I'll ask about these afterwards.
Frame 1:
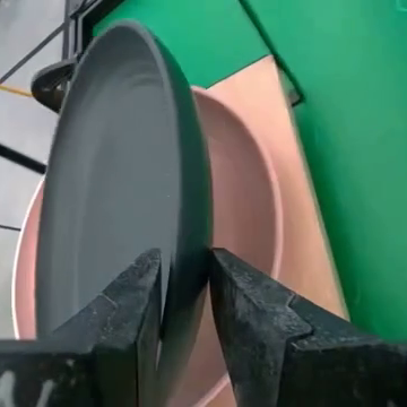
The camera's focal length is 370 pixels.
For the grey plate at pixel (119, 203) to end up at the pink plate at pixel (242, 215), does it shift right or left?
right
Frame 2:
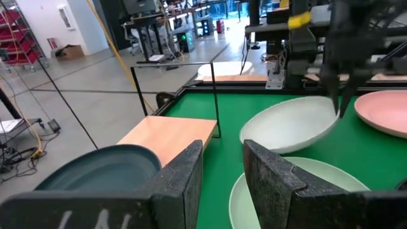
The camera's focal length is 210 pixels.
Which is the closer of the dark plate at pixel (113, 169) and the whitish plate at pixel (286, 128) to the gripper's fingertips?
dark plate
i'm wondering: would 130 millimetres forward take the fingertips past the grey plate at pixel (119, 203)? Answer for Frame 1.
yes
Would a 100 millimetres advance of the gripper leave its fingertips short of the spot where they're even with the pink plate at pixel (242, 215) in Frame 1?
no
